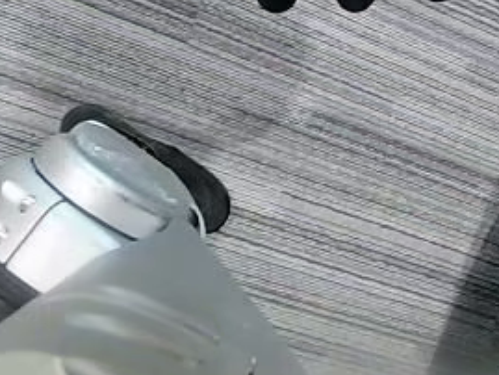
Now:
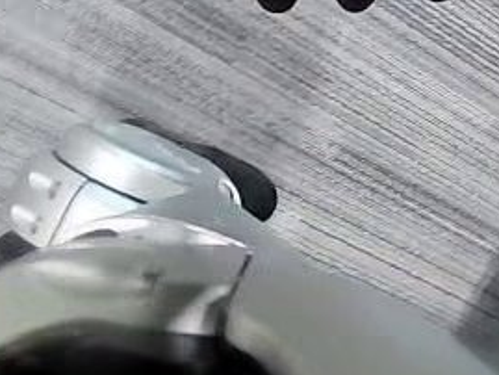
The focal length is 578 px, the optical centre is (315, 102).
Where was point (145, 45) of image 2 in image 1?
[94, 35]
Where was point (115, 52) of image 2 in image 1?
[67, 47]
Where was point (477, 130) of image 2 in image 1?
[453, 76]
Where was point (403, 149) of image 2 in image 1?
[377, 106]
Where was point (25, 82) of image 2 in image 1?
out of view
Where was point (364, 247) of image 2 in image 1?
[351, 212]
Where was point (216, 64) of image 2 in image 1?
[169, 43]
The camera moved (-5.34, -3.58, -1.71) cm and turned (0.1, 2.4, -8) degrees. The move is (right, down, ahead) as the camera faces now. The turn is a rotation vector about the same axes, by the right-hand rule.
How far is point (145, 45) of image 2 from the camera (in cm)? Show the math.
Same point in image 1: (94, 35)
Lens distortion: small
Corrected for the turn = (94, 35) rotated by (-0.1, -2.4, 8) degrees = (78, 3)
Disparity in x = 78 − 145 = -67 px
Pixels from centre = 78 − 315 = -237 px
Depth = (focal length × move right − pixels from centre × move ahead) / disparity = (578 × (-5.34) − (-237) × (-1.71)) / (-67) = (-3086.52 − 405.27) / (-67) = -3491.79 / (-67) = 52.1 cm
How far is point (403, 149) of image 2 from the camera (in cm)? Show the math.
Same point in image 1: (377, 106)
Lens distortion: small
Corrected for the turn = (377, 106) rotated by (-0.1, -2.4, 8) degrees = (351, 114)
Disparity in x = 351 − 403 = -52 px
Pixels from centre = 351 − 315 = 36 px
Depth = (focal length × move right − pixels from centre × move ahead) / disparity = (578 × (-5.34) − 36 × (-1.71)) / (-52) = (-3086.52 − (-61.56)) / (-52) = -3024.96 / (-52) = 58.2 cm
